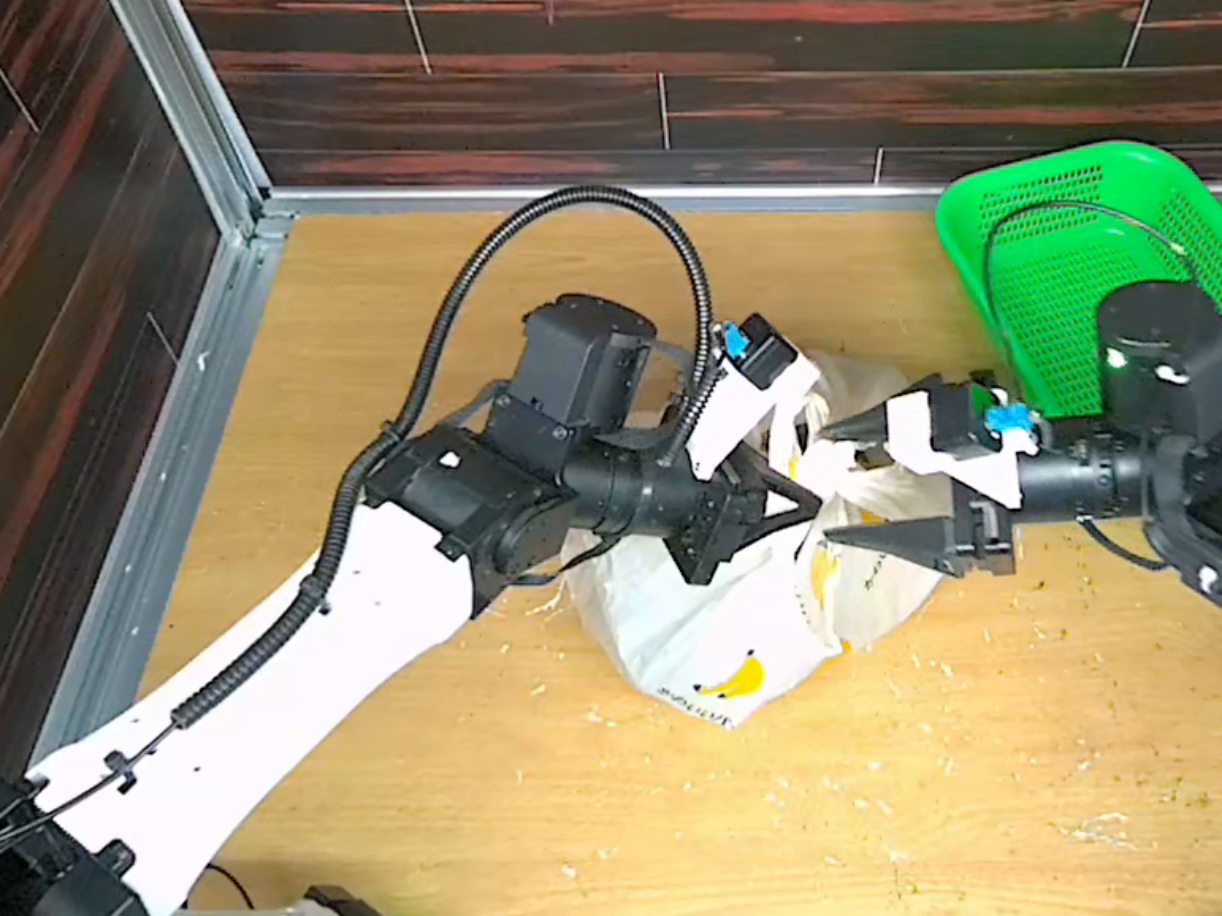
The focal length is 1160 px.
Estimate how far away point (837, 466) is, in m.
0.668
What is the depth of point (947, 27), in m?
1.082
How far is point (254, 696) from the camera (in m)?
0.458
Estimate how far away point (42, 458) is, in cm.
92.9
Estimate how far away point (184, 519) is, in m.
1.016
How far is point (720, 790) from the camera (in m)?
0.858
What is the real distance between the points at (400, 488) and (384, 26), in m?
0.664
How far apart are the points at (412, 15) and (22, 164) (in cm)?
34.8
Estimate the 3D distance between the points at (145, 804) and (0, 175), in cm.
62.4
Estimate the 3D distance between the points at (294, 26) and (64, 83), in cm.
21.0
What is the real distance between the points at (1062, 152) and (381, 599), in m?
0.842
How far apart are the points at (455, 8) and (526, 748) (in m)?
0.646
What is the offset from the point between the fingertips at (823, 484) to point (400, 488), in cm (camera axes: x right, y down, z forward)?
-20.8, -1.4, -11.2
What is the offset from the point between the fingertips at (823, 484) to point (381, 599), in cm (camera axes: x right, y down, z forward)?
-20.3, 2.7, -15.7
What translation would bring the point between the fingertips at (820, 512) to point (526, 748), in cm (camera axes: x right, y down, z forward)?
-21.2, 20.4, 14.8
